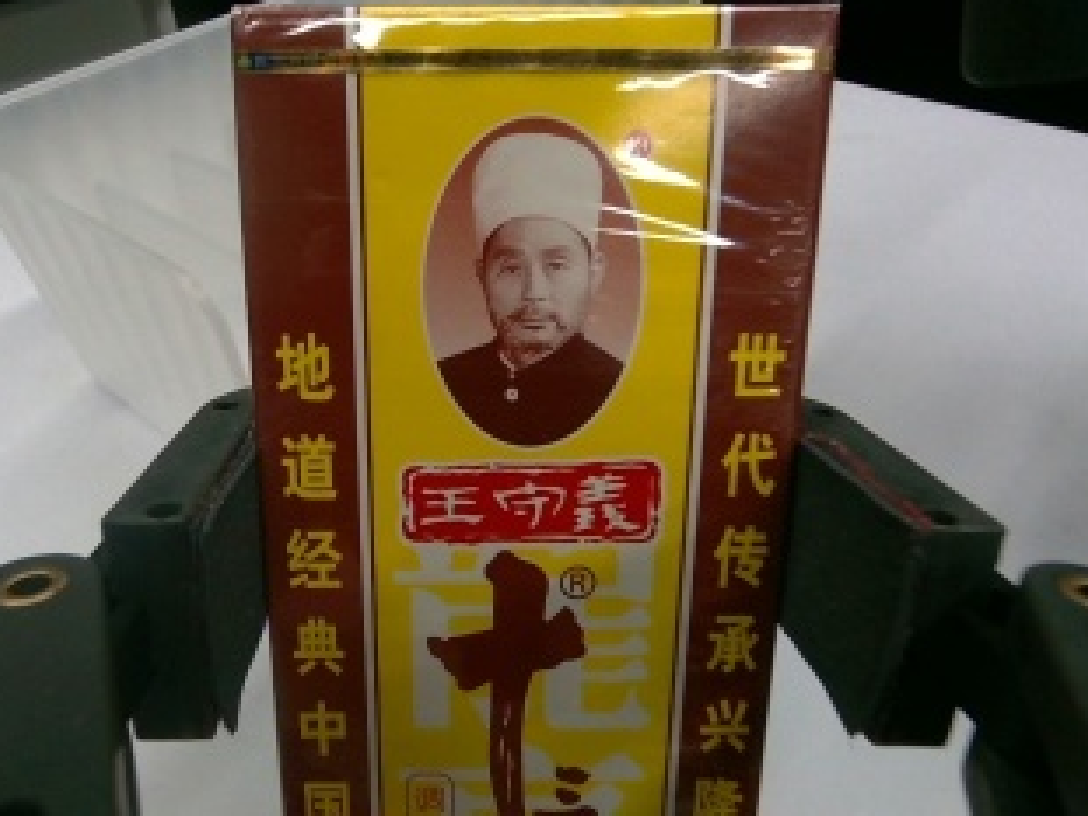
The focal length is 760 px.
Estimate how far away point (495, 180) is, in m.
0.07
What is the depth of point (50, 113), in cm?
22.8
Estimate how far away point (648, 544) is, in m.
0.08
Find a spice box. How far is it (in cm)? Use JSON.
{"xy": [533, 411], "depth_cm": 7.4}
